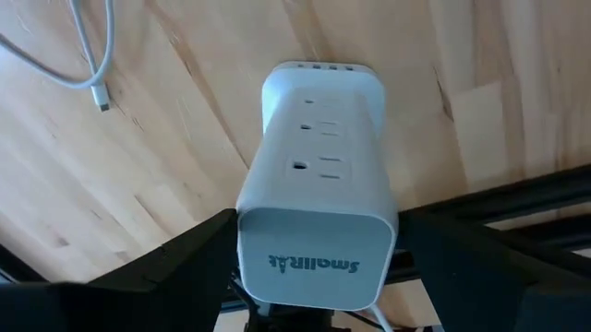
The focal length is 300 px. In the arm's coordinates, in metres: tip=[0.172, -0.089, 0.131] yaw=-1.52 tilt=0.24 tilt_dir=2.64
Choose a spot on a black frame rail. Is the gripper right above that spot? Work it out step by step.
Black frame rail: at (517, 198)
Going straight down, the gripper lands at: (325, 220)
Gap right in the image ≈ 0.168 m
Gap up in the image ≈ -0.090 m (measured in the arm's xy plane; from this camera angle, the point appears above the landing spot)
Image right, in the arm's axes = (cos(yaw), sin(yaw)) = (cos(-1.52), sin(-1.52)) = (0.051, -0.999)
Image up, in the arm's axes = (-sin(yaw), cos(yaw)) = (0.999, 0.051)
Move = gap right * image right + gap up * image up = 0.168 * (0.051, -0.999) + (-0.090) * (0.999, 0.051) = (-0.081, -0.172) m
New position = tip + move = (0.172, -0.089) + (-0.081, -0.172) = (0.091, -0.261) m
Length of the move = sqrt((-0.081)^2 + (-0.172)^2) = 0.190 m
Lined up (within 0.02 m)? 0.190 >= 0.02, so no
